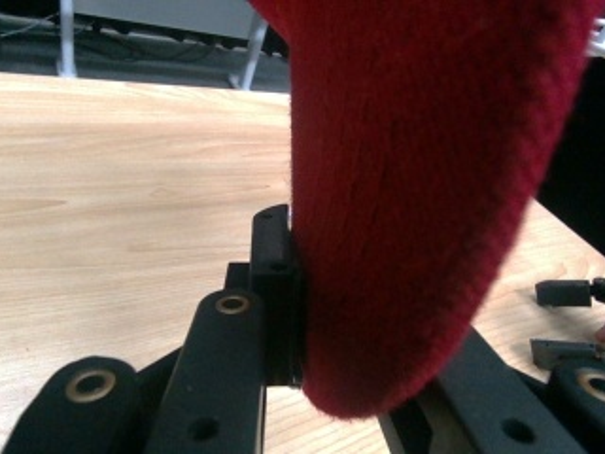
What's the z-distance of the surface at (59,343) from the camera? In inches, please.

approximately 8.2 inches

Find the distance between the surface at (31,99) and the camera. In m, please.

approximately 0.350 meters

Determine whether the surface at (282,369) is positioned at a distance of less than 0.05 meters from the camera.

no

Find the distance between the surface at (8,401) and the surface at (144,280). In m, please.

approximately 0.098 meters

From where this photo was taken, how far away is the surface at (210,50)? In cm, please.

approximately 203.7 centimeters

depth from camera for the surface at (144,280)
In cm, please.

approximately 25.7 centimeters

